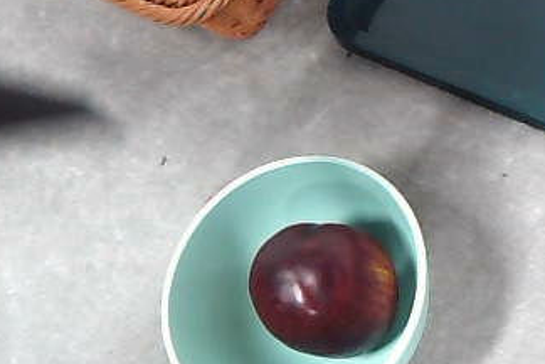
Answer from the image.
What would you say the width of the plum near [322, 289] is (cm)? Number only.
Answer: 6.3
From the bowl near [221, 346], how far is the plum near [322, 289] (cm)? Number only.
Answer: 6.0
Need depth of the plum near [322, 289] from the camera. Answer in cm. Number only.
Answer: 30.6
